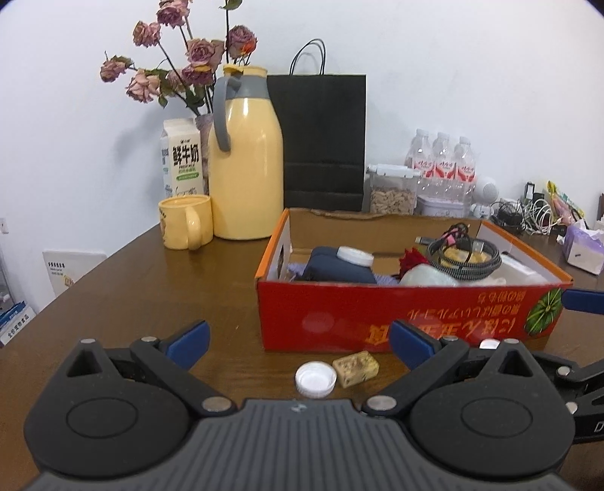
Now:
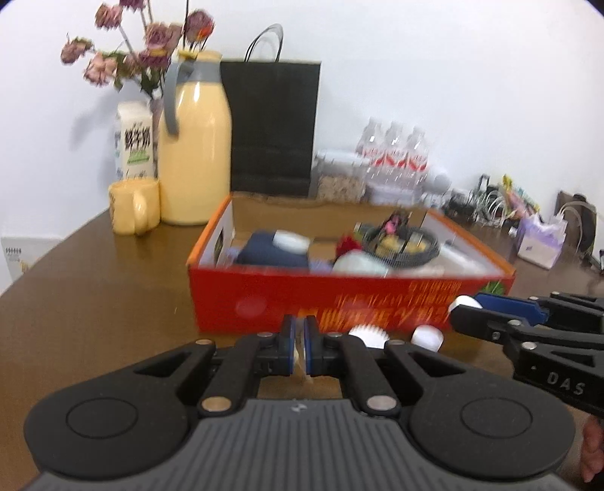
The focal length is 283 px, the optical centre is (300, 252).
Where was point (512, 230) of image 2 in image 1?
[559, 238]
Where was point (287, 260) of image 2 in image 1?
[353, 275]
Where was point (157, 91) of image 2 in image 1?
[203, 107]
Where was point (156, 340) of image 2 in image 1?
[217, 358]
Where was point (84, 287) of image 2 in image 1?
[136, 303]
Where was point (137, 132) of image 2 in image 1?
[185, 149]
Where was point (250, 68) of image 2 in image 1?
[295, 82]
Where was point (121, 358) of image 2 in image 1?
hidden
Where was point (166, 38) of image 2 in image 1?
[209, 54]
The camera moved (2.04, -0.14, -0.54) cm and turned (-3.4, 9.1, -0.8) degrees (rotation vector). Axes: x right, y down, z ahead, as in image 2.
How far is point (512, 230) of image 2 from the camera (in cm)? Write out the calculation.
Same point in image 1: (559, 238)
Lens distortion: too large to triangulate
Estimated depth ~ 63.4 cm
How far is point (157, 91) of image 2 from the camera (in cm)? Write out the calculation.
Same point in image 1: (203, 107)
Lens distortion: too large to triangulate
Estimated depth ~ 50.3 cm
